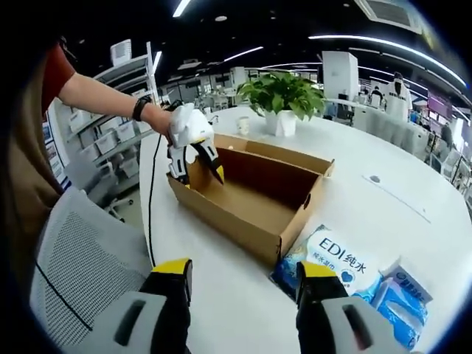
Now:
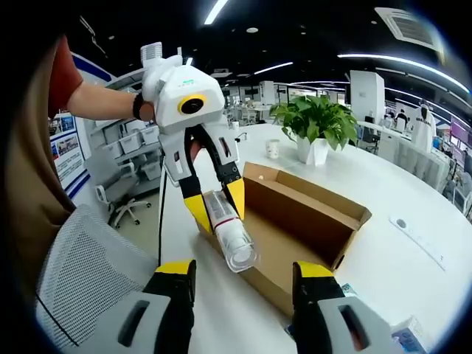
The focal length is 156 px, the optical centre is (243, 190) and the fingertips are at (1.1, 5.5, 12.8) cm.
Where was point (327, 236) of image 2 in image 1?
[295, 186]
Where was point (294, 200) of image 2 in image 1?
[261, 157]
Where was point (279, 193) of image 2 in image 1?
[246, 154]
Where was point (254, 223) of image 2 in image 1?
[227, 187]
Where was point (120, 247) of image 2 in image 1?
[109, 225]
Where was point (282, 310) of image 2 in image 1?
[260, 257]
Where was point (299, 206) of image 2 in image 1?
[266, 163]
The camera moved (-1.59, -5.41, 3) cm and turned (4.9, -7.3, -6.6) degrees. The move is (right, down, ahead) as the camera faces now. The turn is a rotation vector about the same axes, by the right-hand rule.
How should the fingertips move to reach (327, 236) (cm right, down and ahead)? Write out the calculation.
Same point in image 1: (295, 186)
Lens distortion: too large to triangulate
Depth by eye ≈ 24.8 cm
Right of the camera ≈ 15.5 cm
Down from the camera ≈ 8.4 cm
Offset = (right, down, depth) − fingertips = (15.5, 8.4, 24.8) − (1.1, 5.5, 12.8) = (14.4, 2.9, 12.0) cm
Between the fingers? no
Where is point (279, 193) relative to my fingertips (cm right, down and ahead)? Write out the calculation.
Same point in image 1: (246, 154)
Lens distortion: small
Corrected for the turn = (246, 154) rotated by (-4.9, 7.3, 6.6) degrees = (269, 169)
Parallax in y = 169 − 193 = -24 px
Pixels from centre = 169 − 190 = -21 px
Depth = (focal length × move down − pixels from centre × move ahead) / parallax = (156 × (-5.41) − (-21) × 3) / (-24) = (-843.96 − (-63)) / (-24) = -780.96 / (-24) = 32.5 cm
Right of the camera = (x − centre x) × depth / focal length = (279 − 243) × 32.5 / 156 = 7.5 cm
Down from the camera = (y − centre y) × depth / focal length = (193 − 190) × 32.5 / 156 = 0.6 cm
Offset = (right, down, depth) − fingertips = (7.5, 0.6, 32.5) − (1.1, 5.5, 12.8) = (6.4, -4.9, 19.7) cm
Between the fingers? no
